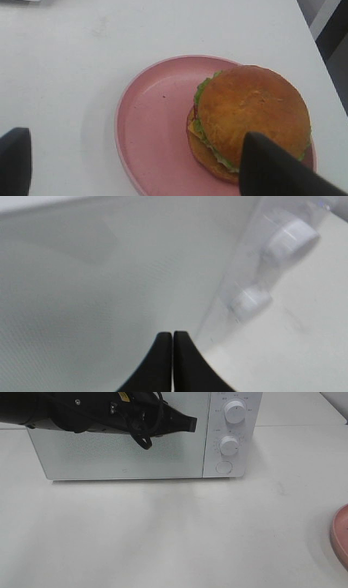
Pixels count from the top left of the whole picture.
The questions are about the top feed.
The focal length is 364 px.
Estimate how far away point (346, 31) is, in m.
0.627
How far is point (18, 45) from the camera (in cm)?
47.6
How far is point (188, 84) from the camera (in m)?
0.439
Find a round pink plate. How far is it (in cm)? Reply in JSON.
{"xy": [155, 118], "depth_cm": 40.4}
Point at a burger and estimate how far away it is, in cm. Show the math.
Location: (250, 116)
Endpoints: (188, 141), (303, 100)
Size in the image = √((303 - 188)² + (141 - 100)²) = 122 px
Physical size ≈ 11.2 cm
Depth = focal length · physical size / size in the image = 364 · 11.2 / 122 = 33.4 cm
